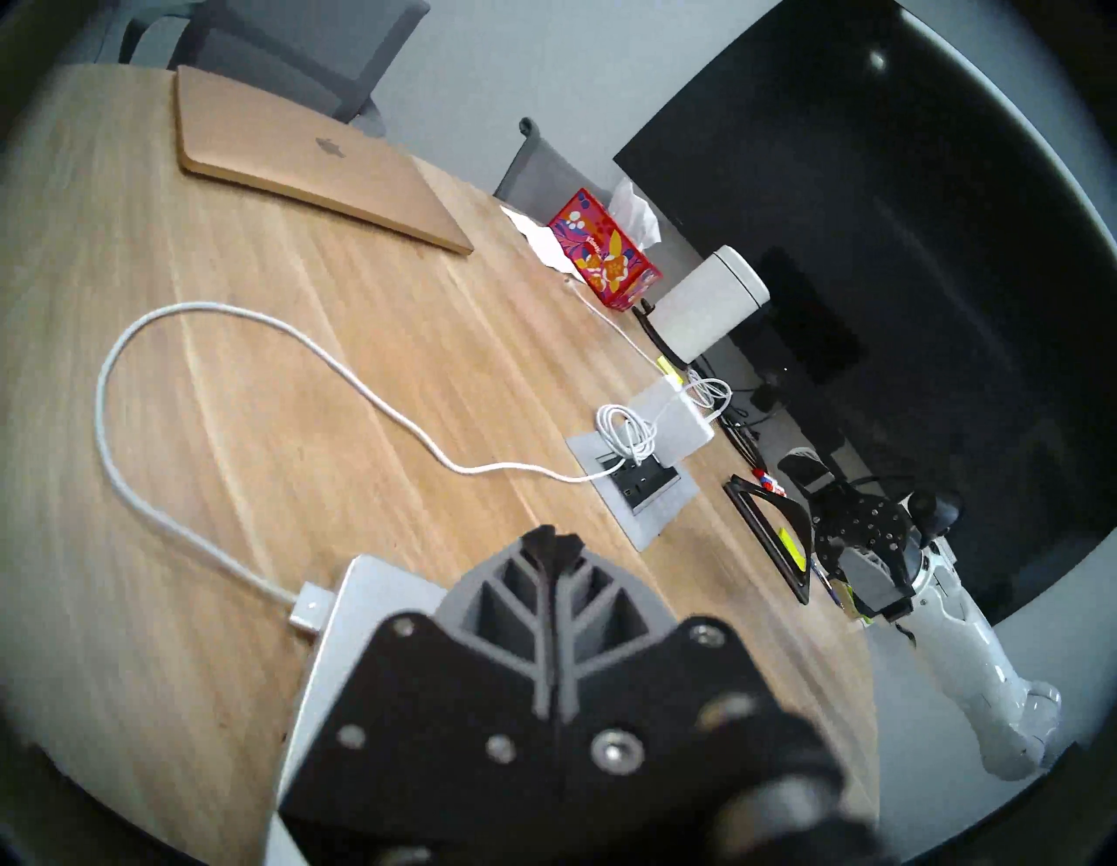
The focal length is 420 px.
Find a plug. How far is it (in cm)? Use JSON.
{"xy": [312, 607], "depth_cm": 14.6}
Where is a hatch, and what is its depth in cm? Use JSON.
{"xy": [649, 508], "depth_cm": 42.6}
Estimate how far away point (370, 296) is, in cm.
30.7
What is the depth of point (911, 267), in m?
0.84
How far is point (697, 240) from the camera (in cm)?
110.7
